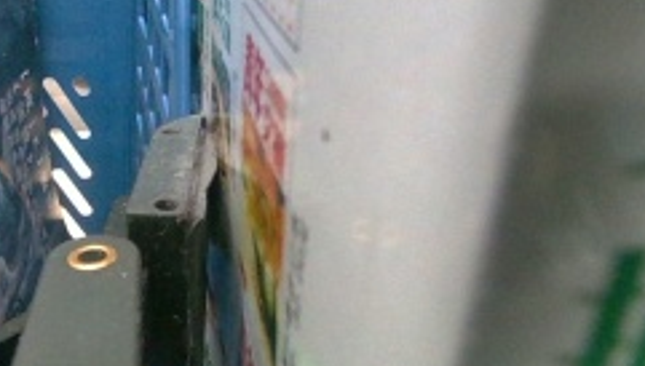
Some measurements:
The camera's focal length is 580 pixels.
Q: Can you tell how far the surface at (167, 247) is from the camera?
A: Around 7.9 cm
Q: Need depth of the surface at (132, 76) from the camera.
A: Around 21.4 cm
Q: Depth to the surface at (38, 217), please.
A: Around 19.1 cm
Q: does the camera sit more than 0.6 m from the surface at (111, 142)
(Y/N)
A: N
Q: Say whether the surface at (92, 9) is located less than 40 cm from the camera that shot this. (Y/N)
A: Y
